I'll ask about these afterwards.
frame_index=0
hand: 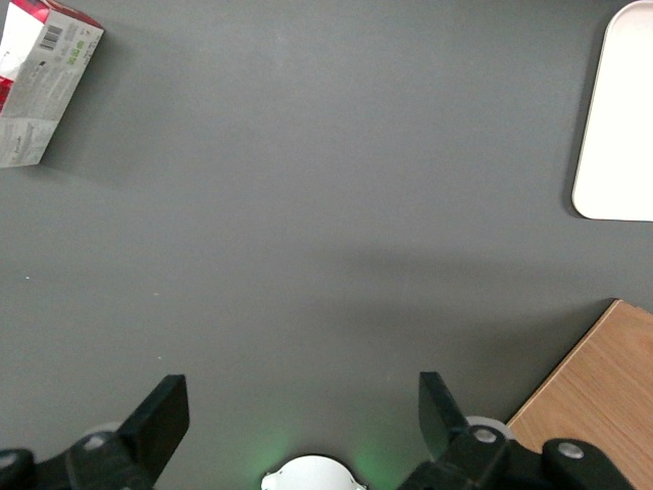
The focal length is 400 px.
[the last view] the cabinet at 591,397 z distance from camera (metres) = 0.517
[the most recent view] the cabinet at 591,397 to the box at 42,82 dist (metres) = 0.797
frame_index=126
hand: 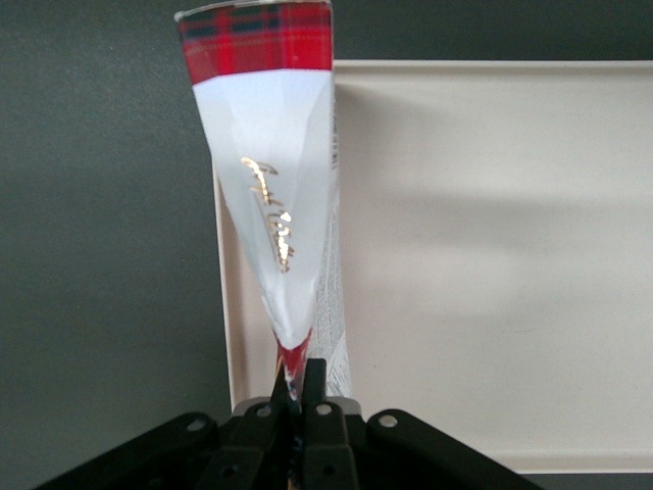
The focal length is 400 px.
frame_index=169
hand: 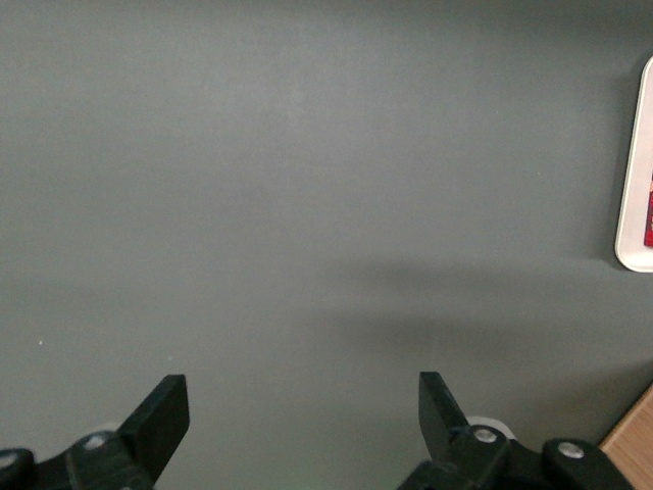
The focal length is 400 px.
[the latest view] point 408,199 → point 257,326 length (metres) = 0.274
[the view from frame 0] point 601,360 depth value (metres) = 0.535
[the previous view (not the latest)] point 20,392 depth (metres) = 0.268
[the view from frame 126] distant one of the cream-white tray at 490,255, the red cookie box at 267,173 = cream-white tray
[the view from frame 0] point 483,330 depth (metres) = 0.606
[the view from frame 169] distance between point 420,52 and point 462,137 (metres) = 0.113
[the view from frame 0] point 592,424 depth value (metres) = 0.494
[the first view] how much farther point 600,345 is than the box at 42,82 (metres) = 0.078
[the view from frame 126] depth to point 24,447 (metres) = 0.279
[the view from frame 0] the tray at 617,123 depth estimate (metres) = 0.513
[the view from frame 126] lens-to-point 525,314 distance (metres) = 0.255
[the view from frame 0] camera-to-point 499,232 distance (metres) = 0.563
